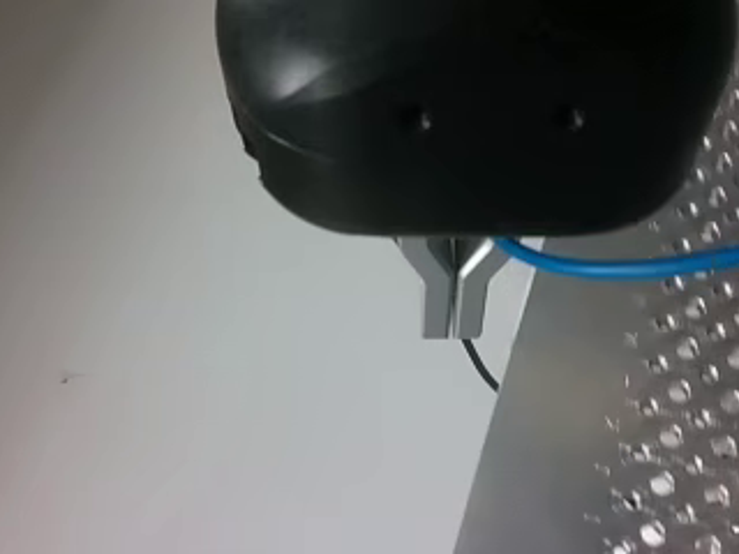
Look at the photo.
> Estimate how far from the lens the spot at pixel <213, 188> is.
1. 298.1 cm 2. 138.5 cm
2.
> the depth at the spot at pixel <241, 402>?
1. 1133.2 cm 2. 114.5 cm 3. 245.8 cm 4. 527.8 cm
2.
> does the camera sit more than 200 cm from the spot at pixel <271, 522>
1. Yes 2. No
2.
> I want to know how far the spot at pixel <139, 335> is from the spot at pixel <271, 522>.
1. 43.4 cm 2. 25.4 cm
1.
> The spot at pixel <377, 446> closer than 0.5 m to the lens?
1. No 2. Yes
1.
